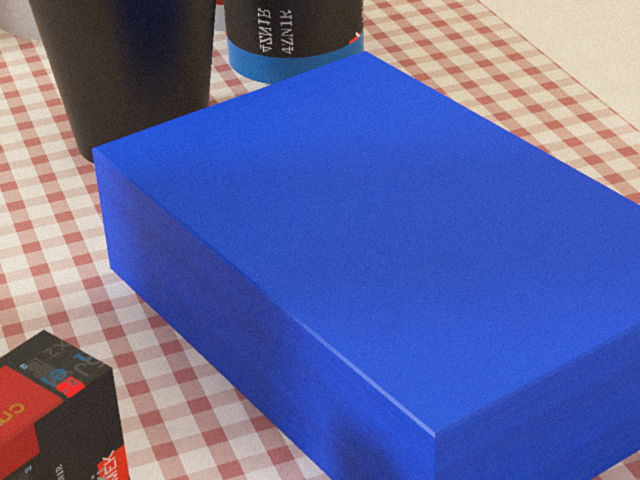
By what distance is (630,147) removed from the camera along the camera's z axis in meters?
0.589

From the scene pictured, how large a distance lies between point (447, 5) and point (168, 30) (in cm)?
22.2

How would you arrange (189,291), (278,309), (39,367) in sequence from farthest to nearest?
(189,291) > (278,309) > (39,367)

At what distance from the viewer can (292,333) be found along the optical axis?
40.8 centimetres

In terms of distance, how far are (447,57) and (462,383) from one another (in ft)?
1.058

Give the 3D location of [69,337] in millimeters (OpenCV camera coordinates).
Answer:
(-92, 36, 490)

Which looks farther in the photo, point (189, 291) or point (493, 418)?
point (189, 291)

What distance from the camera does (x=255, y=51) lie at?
0.644 meters

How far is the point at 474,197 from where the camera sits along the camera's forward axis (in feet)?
1.494

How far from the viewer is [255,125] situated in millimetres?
503

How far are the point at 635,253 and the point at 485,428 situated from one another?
91mm

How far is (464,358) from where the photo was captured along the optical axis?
0.384m

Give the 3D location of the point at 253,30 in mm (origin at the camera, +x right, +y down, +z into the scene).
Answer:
(-32, -101, 638)

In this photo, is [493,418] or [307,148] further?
[307,148]

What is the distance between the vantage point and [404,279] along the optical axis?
16.43 inches

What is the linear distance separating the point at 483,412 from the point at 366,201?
0.112 m

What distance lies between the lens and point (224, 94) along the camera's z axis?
0.644 meters

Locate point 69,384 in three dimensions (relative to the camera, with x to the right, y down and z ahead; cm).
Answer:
(-6.8, 3.9, 36.0)

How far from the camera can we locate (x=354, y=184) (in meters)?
0.465

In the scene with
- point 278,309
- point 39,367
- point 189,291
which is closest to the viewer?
point 39,367

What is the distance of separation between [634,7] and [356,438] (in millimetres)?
2064

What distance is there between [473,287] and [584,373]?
0.045 m
